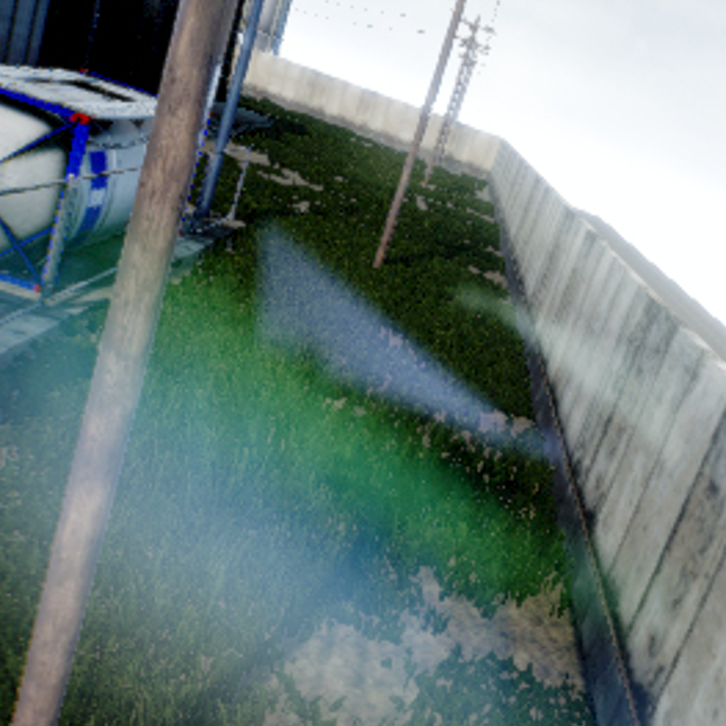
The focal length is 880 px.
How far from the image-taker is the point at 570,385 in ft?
49.5

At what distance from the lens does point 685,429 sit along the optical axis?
28.8ft

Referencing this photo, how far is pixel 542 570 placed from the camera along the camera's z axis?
10.9 metres

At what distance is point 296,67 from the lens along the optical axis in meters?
72.3

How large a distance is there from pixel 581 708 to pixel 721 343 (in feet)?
92.0

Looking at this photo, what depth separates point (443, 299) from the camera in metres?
23.5

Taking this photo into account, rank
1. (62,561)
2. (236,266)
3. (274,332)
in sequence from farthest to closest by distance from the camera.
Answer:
(236,266), (274,332), (62,561)

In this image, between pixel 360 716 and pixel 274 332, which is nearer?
pixel 360 716

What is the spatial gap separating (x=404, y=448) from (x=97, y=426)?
9.59 meters

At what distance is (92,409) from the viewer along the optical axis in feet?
14.1

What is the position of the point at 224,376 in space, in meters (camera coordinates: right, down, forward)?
(-1.87, 0.21, 13.27)

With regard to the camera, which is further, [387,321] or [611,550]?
[387,321]

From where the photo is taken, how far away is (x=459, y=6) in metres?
23.2

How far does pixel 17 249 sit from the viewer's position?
51.0 ft

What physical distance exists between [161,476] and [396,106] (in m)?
65.8

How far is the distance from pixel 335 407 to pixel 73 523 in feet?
31.3

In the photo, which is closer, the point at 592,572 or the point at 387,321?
the point at 592,572

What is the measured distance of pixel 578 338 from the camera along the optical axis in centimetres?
1567

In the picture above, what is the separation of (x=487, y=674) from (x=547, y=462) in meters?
5.98

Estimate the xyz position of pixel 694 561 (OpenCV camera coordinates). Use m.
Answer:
(2.99, 1.79, 7.53)

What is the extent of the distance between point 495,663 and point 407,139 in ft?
220

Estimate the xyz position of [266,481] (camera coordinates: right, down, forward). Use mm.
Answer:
(-1090, 1469, 11213)

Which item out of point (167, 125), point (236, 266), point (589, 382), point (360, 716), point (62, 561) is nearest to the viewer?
point (167, 125)
